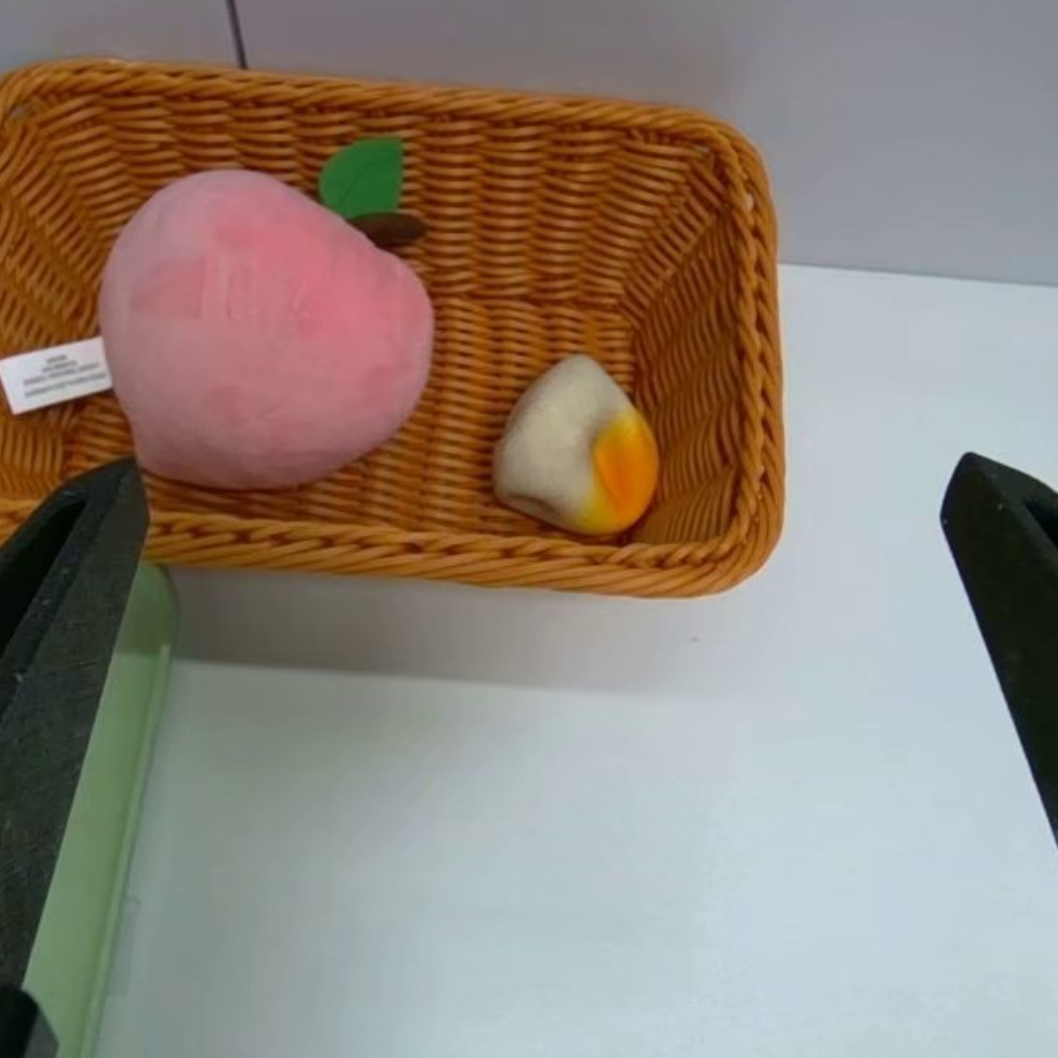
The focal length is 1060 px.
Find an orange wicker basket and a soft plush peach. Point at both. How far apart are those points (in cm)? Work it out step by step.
Orange wicker basket: at (590, 201), depth: about 41.8 cm
Soft plush peach: at (266, 315), depth: about 34.3 cm
Offset in the image plane: about 13.1 cm
Depth offset = 41.8 - 34.3 = 7.5 cm
Straight-line distance = sqrt(offset in the image plane^2 + depth offset^2) = sqrt(13.1^2 + 7.5^2) = 15.1 cm
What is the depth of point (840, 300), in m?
0.48
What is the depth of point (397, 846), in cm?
37.0
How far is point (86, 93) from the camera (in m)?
0.40
